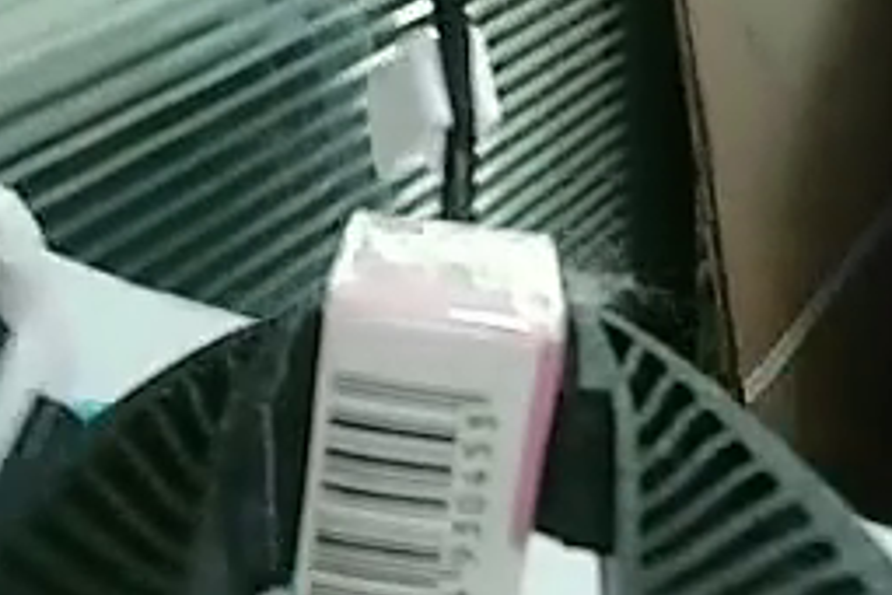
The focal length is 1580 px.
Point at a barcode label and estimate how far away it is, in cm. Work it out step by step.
Pixel: (376, 568)
Endpoints: (314, 543), (447, 569)
Span in pixels = sqrt((447 - 314)**2 + (569 - 543)**2) = 136 px
True span ~ 1.1 cm
Depth = focal length * true span / span in pixels = 1580 * 1.1 / 136 = 12.8 cm
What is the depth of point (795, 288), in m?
1.248
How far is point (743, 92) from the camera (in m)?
1.155
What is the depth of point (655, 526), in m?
0.104
